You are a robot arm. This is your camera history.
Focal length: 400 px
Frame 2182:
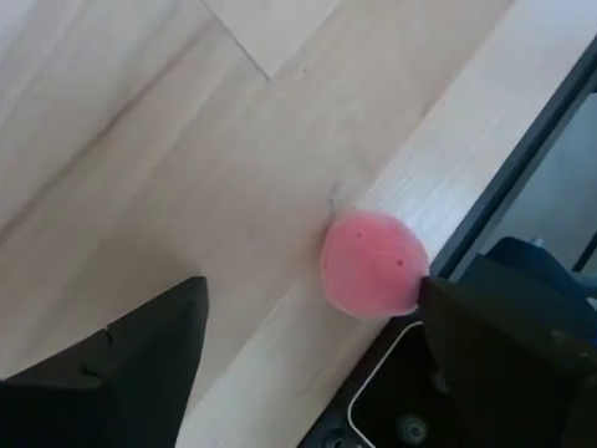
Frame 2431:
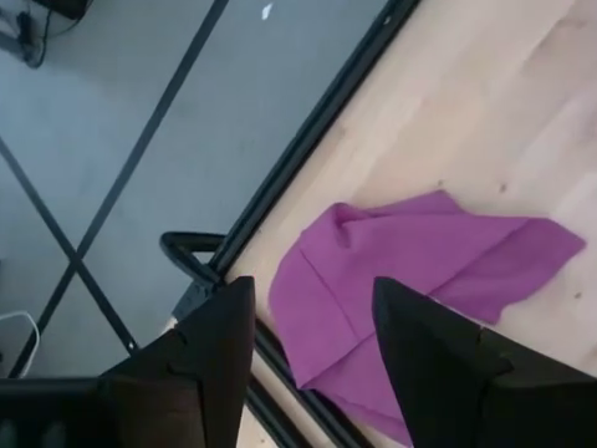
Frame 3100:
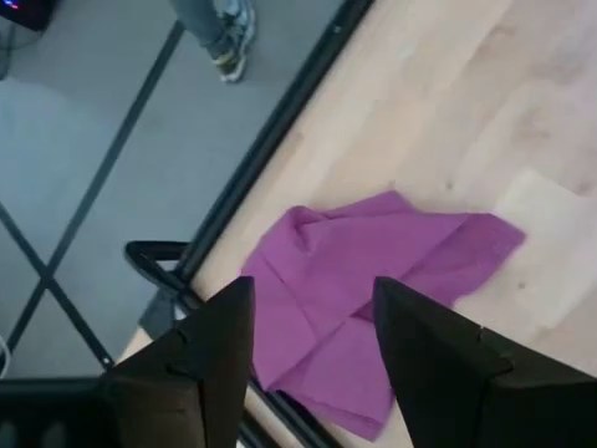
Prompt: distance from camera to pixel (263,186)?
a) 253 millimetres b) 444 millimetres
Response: b)

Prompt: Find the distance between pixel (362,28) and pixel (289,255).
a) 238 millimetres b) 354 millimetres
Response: a)

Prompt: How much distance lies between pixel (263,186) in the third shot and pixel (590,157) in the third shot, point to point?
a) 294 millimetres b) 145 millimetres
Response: a)

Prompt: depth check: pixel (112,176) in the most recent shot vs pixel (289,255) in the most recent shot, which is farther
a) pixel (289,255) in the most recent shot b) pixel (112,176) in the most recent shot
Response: b)

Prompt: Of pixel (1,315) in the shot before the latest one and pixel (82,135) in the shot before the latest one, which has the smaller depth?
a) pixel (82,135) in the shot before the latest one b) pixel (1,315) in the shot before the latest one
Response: a)

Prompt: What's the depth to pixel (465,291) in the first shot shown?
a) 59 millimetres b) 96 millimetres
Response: b)

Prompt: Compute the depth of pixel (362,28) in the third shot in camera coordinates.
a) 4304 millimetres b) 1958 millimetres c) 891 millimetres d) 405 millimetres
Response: d)

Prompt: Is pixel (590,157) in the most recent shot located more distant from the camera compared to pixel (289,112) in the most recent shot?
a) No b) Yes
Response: a)

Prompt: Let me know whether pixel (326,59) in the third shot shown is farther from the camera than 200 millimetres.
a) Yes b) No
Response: a)

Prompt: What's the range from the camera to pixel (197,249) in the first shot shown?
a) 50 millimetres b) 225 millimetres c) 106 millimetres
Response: c)

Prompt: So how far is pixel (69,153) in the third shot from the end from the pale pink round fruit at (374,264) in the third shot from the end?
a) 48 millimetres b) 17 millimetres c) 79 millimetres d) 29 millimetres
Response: c)

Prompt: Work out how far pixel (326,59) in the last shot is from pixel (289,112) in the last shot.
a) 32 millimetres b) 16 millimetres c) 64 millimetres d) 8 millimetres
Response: c)

